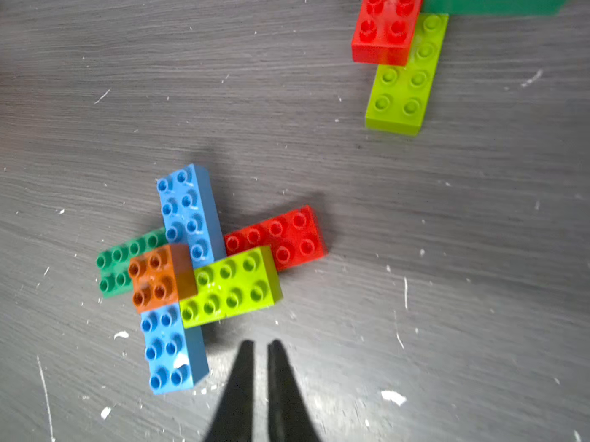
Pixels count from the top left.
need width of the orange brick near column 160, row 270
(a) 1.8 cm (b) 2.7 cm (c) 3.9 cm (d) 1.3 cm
c
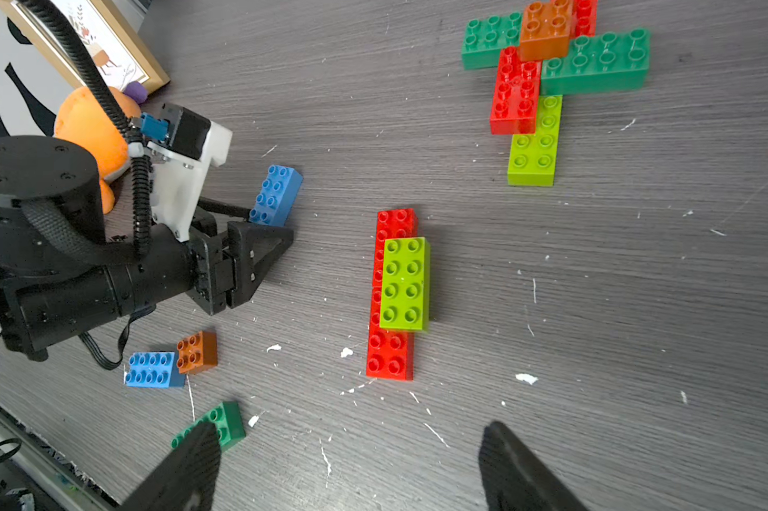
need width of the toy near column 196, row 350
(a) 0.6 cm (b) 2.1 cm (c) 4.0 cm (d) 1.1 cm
c
